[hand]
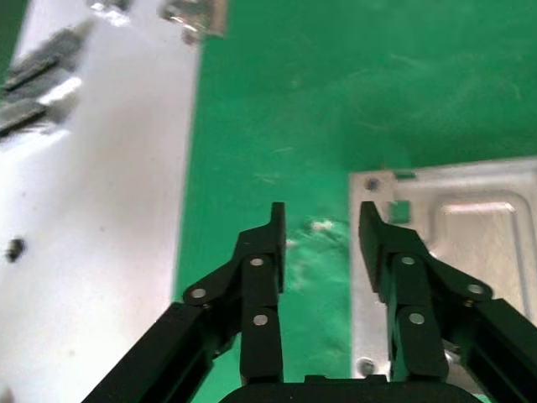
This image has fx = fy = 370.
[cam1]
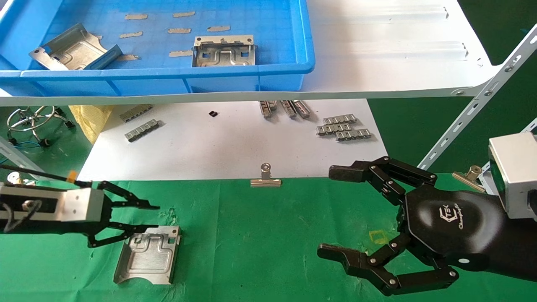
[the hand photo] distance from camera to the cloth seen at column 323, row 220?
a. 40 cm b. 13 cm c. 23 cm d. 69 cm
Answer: c.
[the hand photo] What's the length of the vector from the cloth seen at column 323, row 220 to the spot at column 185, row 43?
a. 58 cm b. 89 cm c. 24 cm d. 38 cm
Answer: d.
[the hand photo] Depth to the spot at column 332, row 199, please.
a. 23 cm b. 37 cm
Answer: a.
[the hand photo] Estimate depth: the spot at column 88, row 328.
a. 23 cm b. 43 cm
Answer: b.
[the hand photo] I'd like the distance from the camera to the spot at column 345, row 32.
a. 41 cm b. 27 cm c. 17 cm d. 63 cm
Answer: b.
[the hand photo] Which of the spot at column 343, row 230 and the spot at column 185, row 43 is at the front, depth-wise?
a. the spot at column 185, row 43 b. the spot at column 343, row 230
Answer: b.
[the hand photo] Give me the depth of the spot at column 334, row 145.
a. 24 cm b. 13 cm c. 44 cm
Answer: a.
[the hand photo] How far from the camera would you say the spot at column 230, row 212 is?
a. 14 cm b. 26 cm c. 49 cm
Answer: b.
